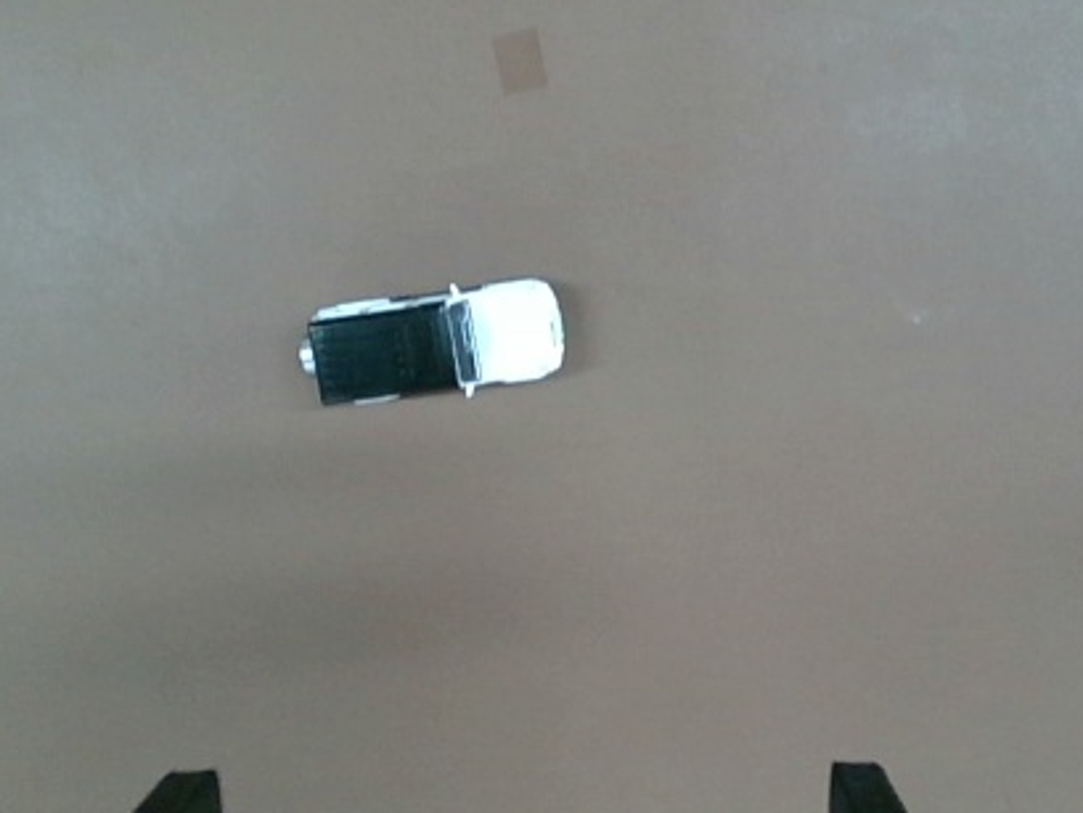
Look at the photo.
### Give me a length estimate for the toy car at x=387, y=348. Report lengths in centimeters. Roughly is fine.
13 cm

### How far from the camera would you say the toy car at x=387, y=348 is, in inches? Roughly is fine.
20 in

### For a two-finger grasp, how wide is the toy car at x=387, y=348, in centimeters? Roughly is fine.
5 cm

